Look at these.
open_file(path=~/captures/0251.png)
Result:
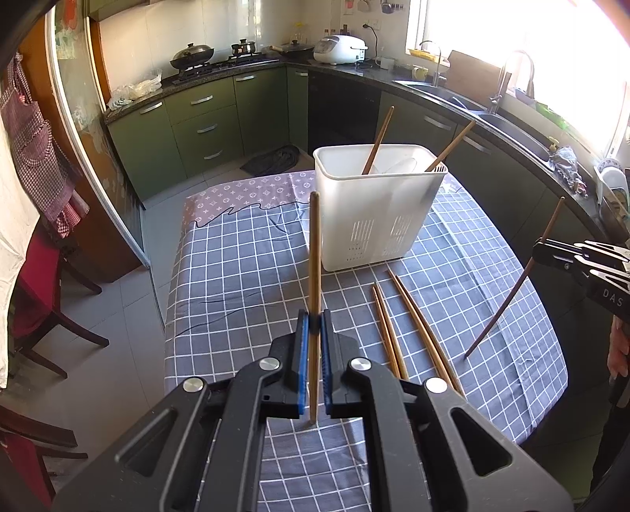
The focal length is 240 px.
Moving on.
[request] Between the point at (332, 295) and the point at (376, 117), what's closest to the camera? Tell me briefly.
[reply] the point at (332, 295)
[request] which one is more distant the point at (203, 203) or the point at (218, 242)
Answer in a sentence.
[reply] The point at (203, 203) lies farther out.
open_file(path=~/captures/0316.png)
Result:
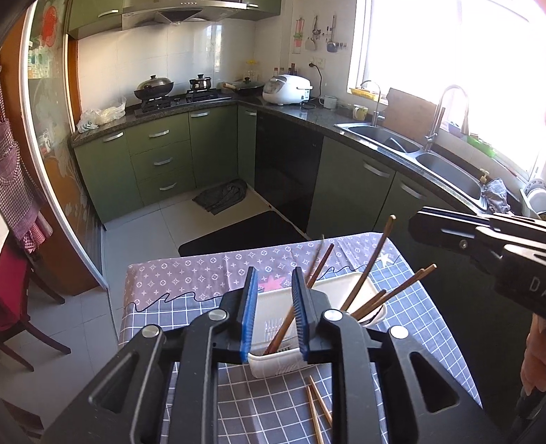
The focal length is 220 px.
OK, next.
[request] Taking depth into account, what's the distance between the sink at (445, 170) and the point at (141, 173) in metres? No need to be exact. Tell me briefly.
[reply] About 1.94 meters, straight-line.
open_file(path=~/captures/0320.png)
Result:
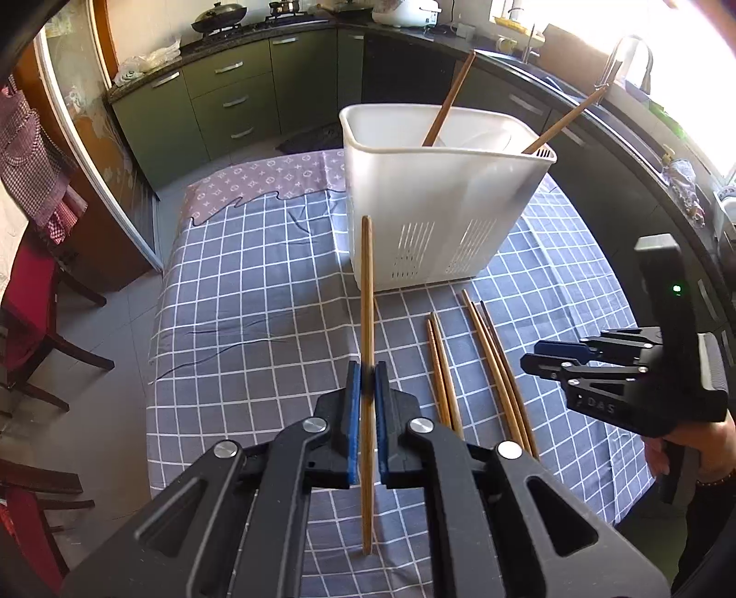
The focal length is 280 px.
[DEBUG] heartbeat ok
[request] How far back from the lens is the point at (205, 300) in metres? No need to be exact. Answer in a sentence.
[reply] I'd estimate 0.26 meters.
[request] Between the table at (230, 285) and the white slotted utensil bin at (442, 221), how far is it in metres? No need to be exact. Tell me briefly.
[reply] Best guess: 0.21 meters.
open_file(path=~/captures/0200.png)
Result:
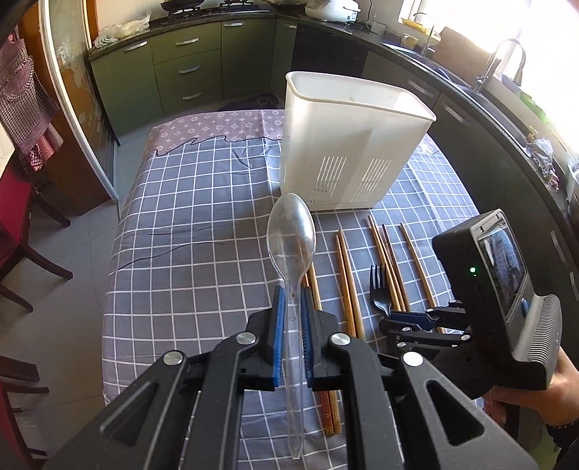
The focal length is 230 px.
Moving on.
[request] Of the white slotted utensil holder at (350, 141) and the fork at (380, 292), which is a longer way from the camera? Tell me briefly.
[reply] Looks like the fork.
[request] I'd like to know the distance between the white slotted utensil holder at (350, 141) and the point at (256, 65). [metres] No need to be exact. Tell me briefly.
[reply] roughly 1.75 meters
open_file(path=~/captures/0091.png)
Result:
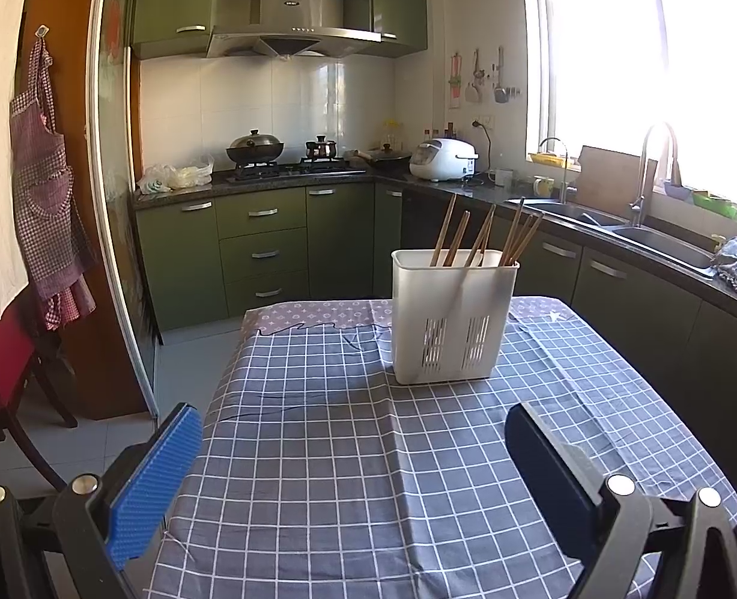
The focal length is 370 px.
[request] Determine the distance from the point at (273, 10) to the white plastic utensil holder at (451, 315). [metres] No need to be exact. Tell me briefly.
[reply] Around 2.08 meters.
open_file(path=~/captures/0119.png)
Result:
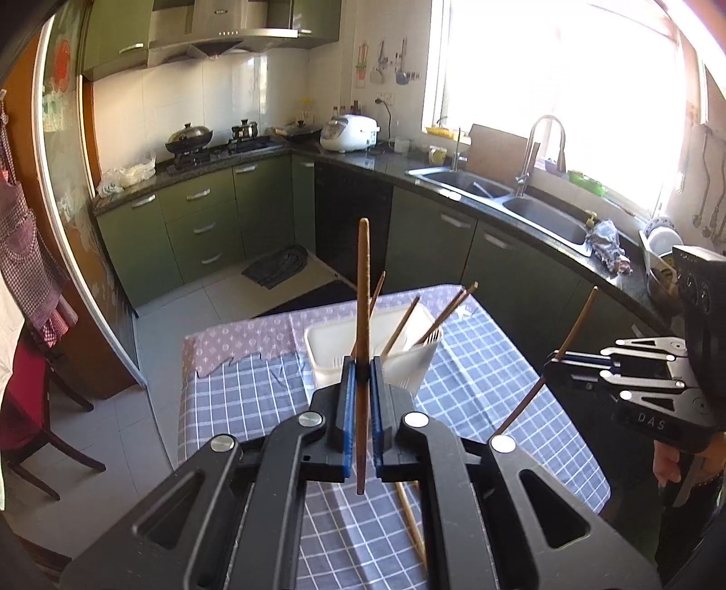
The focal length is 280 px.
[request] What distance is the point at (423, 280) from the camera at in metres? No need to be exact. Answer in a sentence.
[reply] The point at (423, 280) sits about 1.21 meters away.
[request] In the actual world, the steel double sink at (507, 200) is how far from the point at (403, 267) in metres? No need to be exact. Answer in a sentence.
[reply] It comes to 0.56 meters.
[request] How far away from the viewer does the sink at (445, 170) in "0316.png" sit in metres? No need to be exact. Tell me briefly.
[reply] 0.83 meters from the camera.
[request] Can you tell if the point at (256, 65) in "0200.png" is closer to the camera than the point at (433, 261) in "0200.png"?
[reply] Nope
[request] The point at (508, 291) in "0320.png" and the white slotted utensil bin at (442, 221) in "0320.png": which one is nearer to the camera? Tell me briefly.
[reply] The white slotted utensil bin at (442, 221) in "0320.png".
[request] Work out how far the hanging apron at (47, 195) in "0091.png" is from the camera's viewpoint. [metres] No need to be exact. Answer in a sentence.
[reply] I'd say 0.79 meters.
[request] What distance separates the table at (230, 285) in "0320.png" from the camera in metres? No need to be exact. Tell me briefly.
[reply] Approximately 0.27 meters.
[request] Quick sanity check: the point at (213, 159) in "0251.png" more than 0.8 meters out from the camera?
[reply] Yep
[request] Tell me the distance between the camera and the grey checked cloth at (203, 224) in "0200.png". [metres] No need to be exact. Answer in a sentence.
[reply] That's 0.27 meters.
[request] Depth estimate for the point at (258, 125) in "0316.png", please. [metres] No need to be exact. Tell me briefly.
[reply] 1.40 meters.
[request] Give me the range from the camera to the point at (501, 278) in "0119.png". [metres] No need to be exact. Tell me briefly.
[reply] Roughly 0.89 meters from the viewpoint.
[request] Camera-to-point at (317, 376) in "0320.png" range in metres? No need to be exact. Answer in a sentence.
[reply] The point at (317, 376) in "0320.png" sits about 0.23 meters away.
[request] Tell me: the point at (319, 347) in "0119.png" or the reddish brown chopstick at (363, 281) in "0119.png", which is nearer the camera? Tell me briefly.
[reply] Going with the reddish brown chopstick at (363, 281) in "0119.png".
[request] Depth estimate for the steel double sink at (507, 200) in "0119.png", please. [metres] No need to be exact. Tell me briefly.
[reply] Somewhere near 0.97 meters.
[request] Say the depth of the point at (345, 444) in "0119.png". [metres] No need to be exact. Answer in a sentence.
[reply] It's 0.07 meters away.
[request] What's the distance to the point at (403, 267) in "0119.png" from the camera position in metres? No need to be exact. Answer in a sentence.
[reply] I'd say 1.28 meters.
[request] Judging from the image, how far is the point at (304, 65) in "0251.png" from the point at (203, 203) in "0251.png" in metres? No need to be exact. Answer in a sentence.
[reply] They're about 1.35 meters apart.
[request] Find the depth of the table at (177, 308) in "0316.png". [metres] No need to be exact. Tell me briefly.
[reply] 0.33 meters.
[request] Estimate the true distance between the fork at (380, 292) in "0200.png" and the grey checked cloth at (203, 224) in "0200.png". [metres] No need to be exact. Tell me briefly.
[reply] Looks like 0.22 meters.
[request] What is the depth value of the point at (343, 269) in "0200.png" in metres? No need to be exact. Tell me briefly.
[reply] Depth: 0.26 meters.
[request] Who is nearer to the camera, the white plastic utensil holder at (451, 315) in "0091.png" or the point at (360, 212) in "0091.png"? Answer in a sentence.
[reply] The white plastic utensil holder at (451, 315) in "0091.png" is nearer the lens.
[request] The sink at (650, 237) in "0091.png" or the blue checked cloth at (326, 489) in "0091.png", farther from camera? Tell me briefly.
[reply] Looks like the sink.
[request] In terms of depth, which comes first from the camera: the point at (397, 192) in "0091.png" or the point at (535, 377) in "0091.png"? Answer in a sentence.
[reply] The point at (535, 377) in "0091.png" is nearer.
